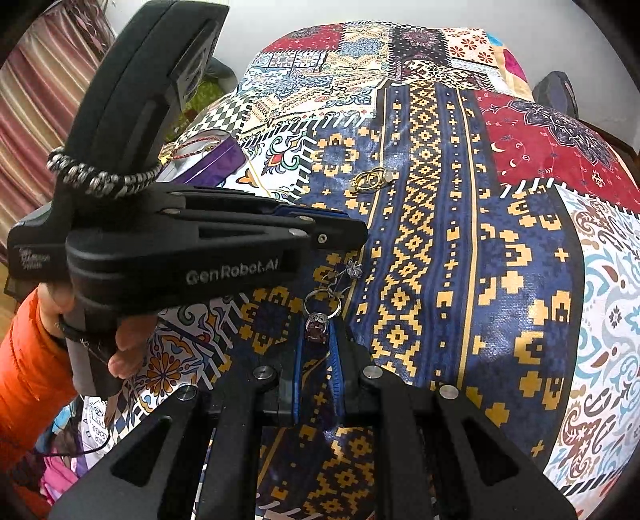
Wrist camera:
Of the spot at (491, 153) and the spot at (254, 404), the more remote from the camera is the spot at (491, 153).
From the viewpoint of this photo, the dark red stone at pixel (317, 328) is 0.120 meters away.
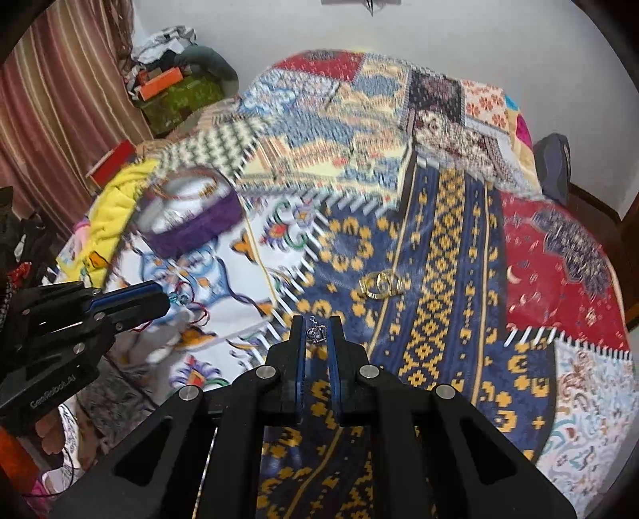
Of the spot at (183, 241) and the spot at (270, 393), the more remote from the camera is the spot at (183, 241).
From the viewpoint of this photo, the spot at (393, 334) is 0.154 meters away.
